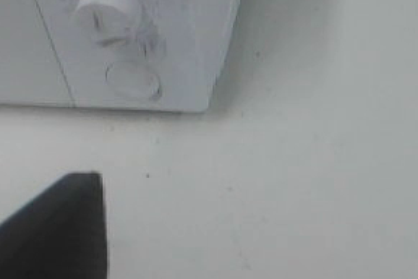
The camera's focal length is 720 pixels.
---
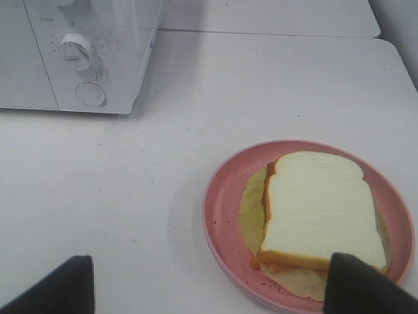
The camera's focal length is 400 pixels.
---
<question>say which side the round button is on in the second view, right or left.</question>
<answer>left</answer>
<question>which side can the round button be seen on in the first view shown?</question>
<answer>left</answer>
